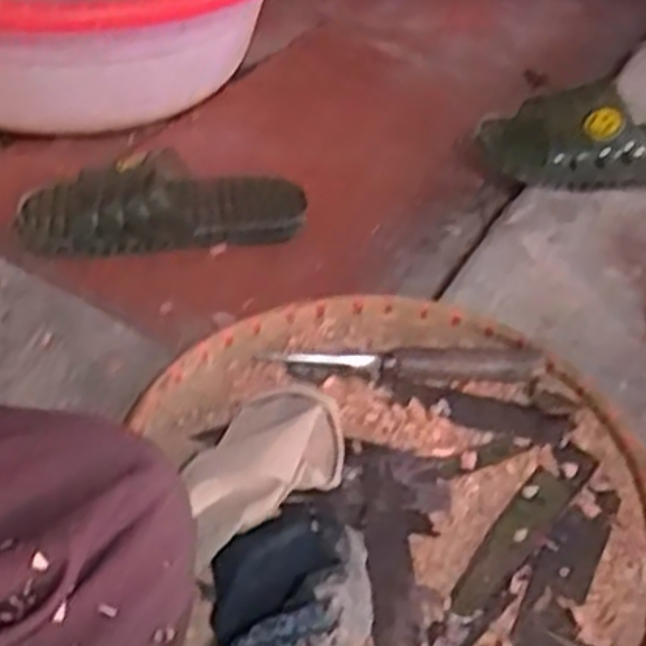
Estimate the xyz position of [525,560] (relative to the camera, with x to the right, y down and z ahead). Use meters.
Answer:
(0.106, 0.125, 0.507)

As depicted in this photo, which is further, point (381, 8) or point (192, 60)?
point (381, 8)

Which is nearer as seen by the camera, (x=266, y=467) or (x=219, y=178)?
(x=266, y=467)

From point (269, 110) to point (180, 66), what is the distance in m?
0.120

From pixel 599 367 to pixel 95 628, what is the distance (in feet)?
1.256

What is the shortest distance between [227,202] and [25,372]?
25.3 centimetres

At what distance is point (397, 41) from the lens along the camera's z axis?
1.071m

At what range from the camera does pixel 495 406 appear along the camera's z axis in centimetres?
58.3

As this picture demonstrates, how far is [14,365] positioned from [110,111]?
12.94 inches

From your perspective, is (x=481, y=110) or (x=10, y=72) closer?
(x=10, y=72)

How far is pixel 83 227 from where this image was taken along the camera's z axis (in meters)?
0.721

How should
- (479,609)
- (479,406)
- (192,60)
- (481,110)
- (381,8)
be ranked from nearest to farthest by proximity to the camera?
(479,609), (479,406), (192,60), (481,110), (381,8)

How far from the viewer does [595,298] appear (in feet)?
2.223

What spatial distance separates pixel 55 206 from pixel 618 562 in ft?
1.609

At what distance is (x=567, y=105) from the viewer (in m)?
0.791

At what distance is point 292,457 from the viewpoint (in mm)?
503

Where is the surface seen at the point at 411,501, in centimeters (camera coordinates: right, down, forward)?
(4.9, 9.9, 53.1)

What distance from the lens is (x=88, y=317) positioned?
2.038 ft

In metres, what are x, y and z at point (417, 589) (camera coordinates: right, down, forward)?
(0.048, 0.136, 0.491)

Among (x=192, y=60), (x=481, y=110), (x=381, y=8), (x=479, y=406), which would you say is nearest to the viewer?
(x=479, y=406)

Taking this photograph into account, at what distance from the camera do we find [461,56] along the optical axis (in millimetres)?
1051

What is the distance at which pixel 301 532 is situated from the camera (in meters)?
0.479

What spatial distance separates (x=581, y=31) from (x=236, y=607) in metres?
0.854
